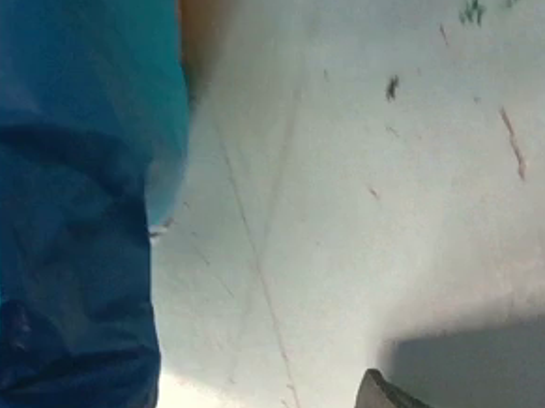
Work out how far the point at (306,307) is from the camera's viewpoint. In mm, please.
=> It's roughly 163mm from the lens.
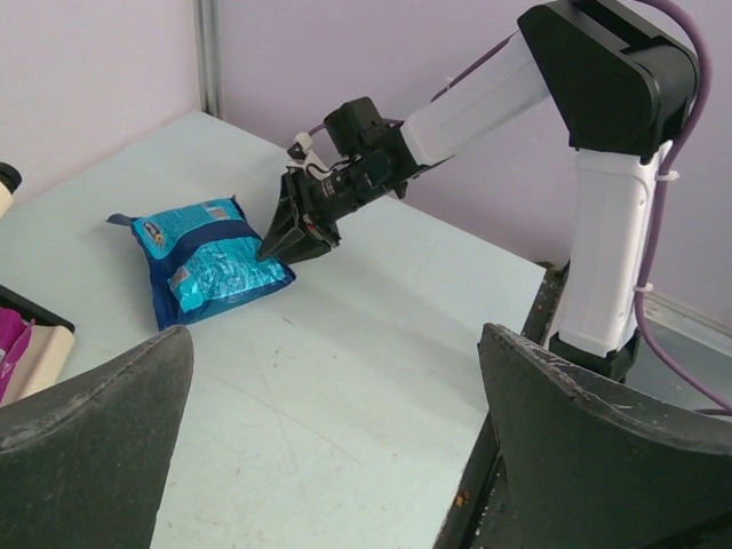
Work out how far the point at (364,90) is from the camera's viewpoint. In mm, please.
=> It's roughly 794mm from the lens.
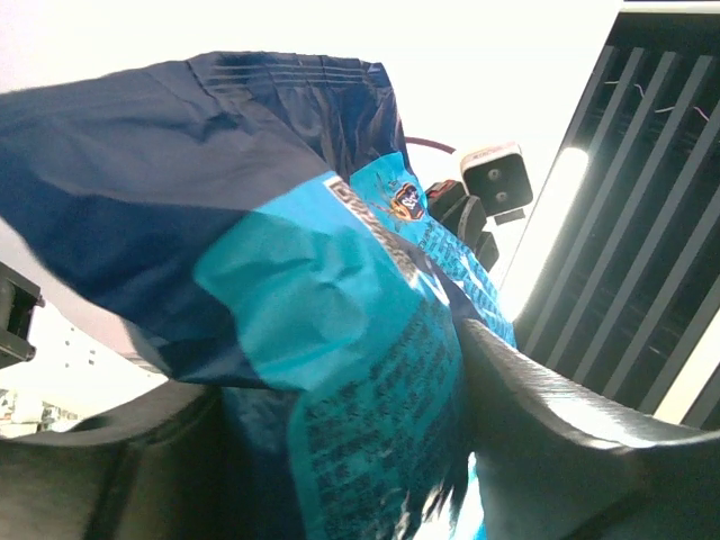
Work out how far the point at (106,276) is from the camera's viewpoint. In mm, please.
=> It's roughly 84mm from the lens.
